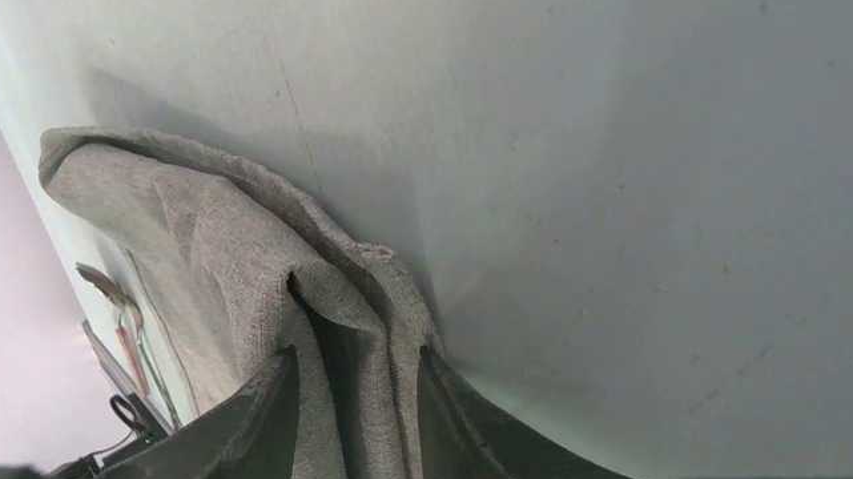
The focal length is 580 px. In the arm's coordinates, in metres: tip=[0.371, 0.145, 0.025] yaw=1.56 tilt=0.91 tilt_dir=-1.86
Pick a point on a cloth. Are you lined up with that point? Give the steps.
Cloth: at (262, 282)
Where the gripper would land if lowered vertically: (363, 355)
Gap right in the image ≈ -0.021 m
Gap up in the image ≈ 0.019 m
Image right, in the arm's axes = (cos(yaw), sin(yaw)) = (cos(1.56), sin(1.56)) = (0.011, 1.000)
Image up, in the arm's axes = (-sin(yaw), cos(yaw)) = (-1.000, 0.011)
Move = gap right · image right + gap up · image up = -0.021 · (0.011, 1.000) + 0.019 · (-1.000, 0.011) = (-0.019, -0.021) m
Target = tip + move = (0.371, 0.145) + (-0.019, -0.021) = (0.352, 0.124) m
Distance to move = √((-0.019)² + (-0.021)²) = 0.028 m
Lined up (within 0.02 m)? 0.028 ≥ 0.02, so no
